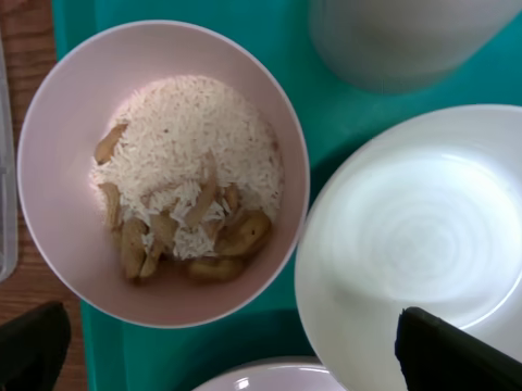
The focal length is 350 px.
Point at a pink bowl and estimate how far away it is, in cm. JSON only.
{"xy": [141, 52], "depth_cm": 14.7}
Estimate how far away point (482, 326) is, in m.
0.159
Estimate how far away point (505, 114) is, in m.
0.117
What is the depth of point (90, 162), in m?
0.177
